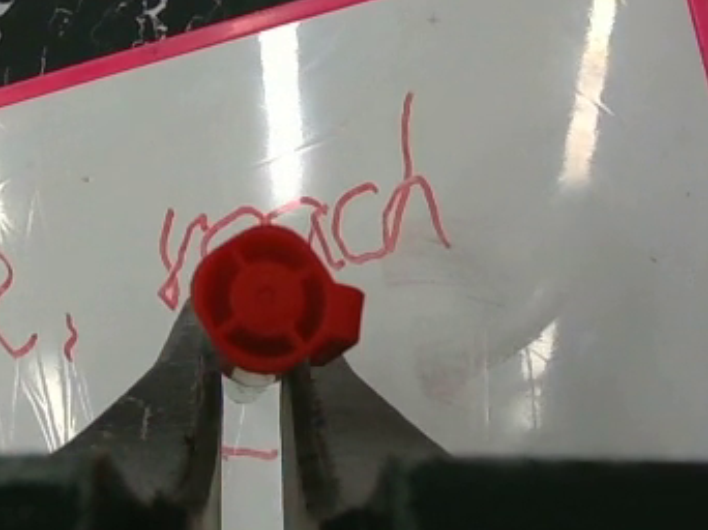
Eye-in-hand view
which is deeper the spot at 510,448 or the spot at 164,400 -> spot at 510,448
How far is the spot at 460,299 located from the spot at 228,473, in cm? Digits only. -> 8.7
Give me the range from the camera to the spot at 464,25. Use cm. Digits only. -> 23.5
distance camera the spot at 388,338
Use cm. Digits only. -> 24.3
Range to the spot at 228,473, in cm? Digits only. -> 24.6
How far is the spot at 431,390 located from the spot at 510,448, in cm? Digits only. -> 2.8
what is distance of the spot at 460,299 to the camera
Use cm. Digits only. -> 24.2
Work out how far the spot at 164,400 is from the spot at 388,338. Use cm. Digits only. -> 15.1
